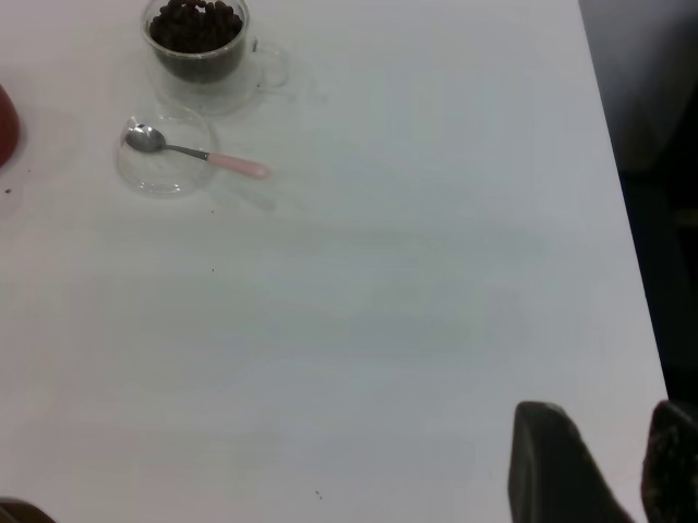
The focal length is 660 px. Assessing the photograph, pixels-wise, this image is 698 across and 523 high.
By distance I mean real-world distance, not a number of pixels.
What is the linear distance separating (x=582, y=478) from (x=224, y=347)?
40.7cm

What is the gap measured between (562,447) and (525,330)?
0.41 metres

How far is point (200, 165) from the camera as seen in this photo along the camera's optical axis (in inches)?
21.94

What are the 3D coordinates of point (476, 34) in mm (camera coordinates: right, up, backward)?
(127, 225, -643)

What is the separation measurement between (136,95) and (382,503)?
1.315 ft

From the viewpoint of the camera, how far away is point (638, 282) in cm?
52.3

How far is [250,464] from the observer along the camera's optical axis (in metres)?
0.45

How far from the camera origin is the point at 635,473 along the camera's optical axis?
453 mm

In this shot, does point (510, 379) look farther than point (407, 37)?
No

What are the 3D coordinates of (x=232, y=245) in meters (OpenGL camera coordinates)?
(-0.087, 0.018, -0.522)

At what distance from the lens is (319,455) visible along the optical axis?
0.45 metres

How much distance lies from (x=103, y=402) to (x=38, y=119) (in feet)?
0.87

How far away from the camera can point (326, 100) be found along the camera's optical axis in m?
0.60

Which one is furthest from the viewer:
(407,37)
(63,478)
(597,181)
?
(407,37)

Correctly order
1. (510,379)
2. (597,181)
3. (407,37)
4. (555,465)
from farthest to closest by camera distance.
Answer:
1. (407,37)
2. (597,181)
3. (510,379)
4. (555,465)

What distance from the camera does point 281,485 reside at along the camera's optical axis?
439 mm

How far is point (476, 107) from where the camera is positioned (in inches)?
23.60

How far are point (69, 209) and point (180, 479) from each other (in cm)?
23.5

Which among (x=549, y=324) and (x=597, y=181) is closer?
(x=549, y=324)

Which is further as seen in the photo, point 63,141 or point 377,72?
point 377,72

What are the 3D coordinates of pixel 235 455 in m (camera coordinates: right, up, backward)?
(-0.073, -0.126, -0.447)

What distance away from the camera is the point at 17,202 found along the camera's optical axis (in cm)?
53.2

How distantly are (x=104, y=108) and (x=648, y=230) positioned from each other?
0.75m
